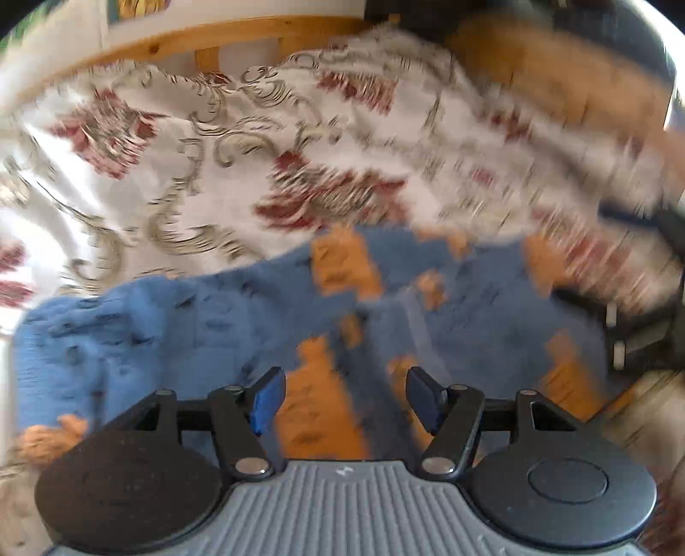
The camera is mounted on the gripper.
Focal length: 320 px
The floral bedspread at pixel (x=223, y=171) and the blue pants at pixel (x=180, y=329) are 8.8 inches apart.
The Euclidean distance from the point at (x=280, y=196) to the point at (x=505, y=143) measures 14.0 inches.
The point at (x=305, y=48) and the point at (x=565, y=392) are 30.5 inches apart.
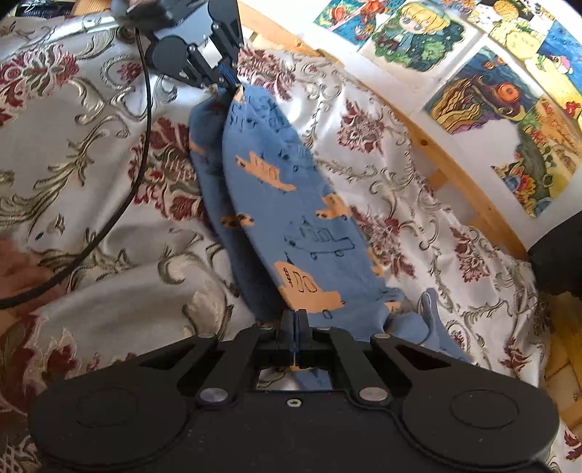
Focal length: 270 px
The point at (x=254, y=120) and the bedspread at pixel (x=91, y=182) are 9.5 inches apart.
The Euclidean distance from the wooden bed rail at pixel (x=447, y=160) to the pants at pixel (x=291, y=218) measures 26.7 inches.
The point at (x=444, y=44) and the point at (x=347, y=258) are 35.8 inches apart.
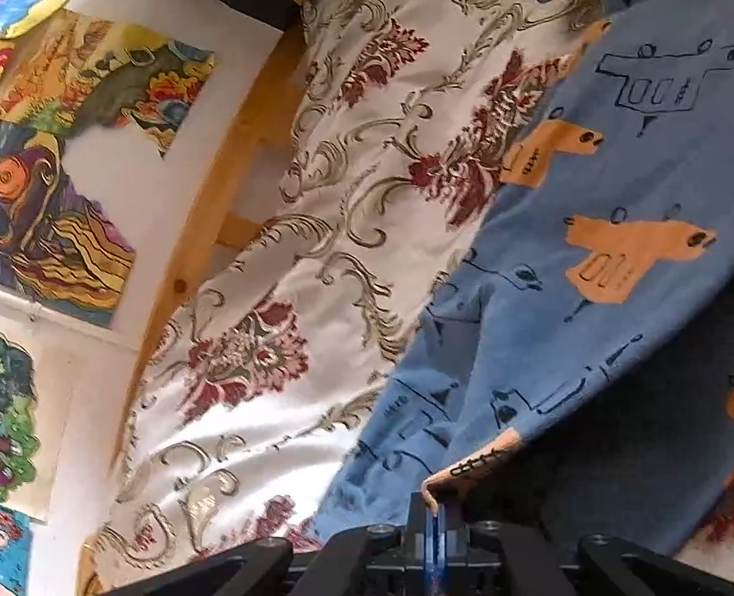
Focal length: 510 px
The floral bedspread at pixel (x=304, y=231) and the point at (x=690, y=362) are 17.1 inches apart.
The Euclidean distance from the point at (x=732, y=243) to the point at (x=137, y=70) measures 37.4 inches.
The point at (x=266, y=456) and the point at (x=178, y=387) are 8.1 inches apart.
